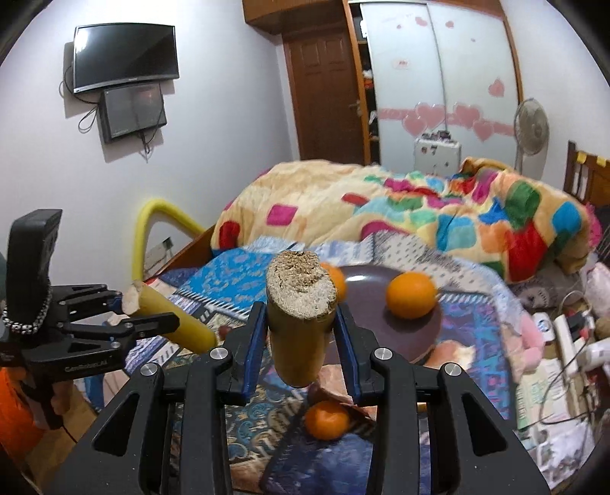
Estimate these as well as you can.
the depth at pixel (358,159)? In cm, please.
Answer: Somewhere near 250.2 cm.
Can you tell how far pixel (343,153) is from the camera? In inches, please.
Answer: Depth: 100.4 in.
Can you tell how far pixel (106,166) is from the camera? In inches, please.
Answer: It's roughly 33.3 in from the lens.
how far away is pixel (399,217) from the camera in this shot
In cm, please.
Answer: 59.6 cm from the camera.
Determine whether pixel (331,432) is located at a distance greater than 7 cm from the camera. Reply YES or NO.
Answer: YES
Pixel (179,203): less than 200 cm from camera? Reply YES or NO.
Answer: YES
